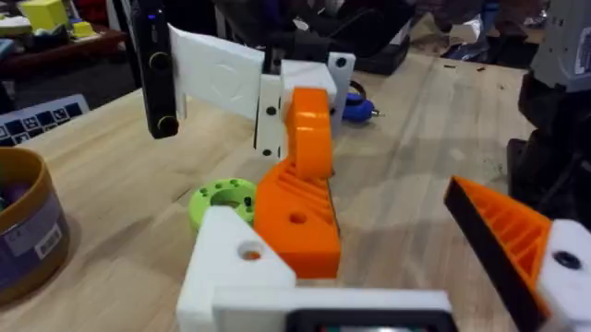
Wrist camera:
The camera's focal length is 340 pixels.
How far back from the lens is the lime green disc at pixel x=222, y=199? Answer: About 41.4 centimeters.
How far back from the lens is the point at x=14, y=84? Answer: About 306.3 centimeters.
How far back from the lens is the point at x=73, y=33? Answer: About 142.8 centimeters.
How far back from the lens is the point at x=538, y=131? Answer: About 39.2 centimeters.
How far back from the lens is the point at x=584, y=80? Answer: About 32.5 centimeters.
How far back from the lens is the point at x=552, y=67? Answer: About 33.7 centimeters.
